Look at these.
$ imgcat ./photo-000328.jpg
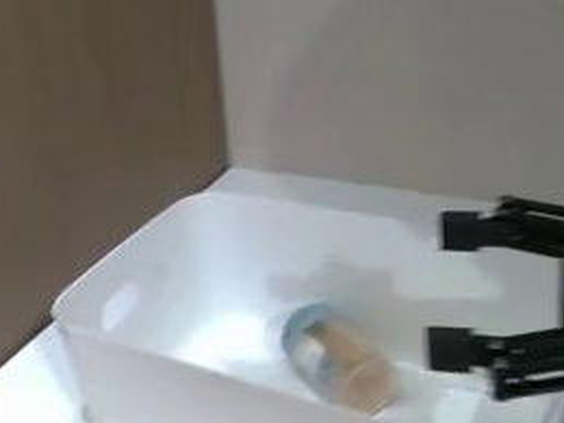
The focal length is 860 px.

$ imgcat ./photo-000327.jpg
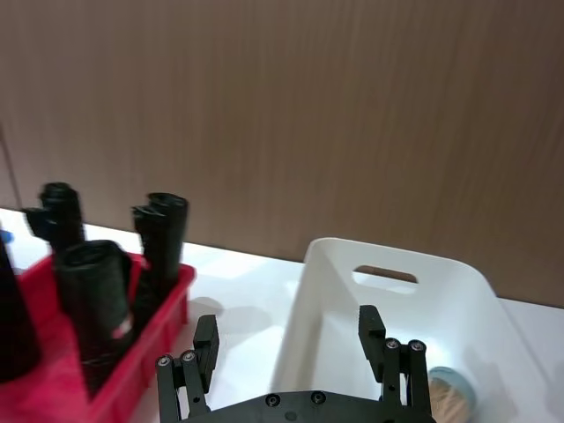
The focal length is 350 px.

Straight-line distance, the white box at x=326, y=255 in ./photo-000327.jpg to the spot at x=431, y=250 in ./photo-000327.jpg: 210mm.
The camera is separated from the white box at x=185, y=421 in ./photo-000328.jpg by 510mm.
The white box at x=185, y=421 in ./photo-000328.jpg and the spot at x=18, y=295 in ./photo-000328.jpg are 242mm apart.
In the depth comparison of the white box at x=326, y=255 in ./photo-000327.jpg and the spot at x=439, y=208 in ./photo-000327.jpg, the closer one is the white box at x=326, y=255 in ./photo-000327.jpg.
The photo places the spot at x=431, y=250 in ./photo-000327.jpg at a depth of 540mm.
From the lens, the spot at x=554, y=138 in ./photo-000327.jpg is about 444mm away.
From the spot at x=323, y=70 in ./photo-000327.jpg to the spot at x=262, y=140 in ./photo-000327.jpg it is 130mm.
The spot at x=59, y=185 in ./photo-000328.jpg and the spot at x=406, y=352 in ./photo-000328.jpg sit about 313mm from each other.
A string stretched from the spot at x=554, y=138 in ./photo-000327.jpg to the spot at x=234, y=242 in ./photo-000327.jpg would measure 480mm.
